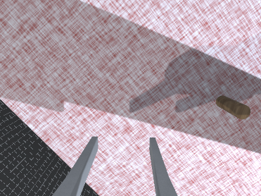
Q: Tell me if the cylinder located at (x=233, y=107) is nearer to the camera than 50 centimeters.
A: Yes.
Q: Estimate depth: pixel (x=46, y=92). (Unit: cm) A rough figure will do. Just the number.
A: 24
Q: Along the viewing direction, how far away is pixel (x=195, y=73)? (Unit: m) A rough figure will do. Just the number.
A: 0.24
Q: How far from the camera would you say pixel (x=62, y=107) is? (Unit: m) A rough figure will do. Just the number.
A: 0.25
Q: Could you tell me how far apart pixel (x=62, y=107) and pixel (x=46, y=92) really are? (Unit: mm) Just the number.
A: 28
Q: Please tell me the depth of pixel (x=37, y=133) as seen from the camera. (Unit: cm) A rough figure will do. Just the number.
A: 25
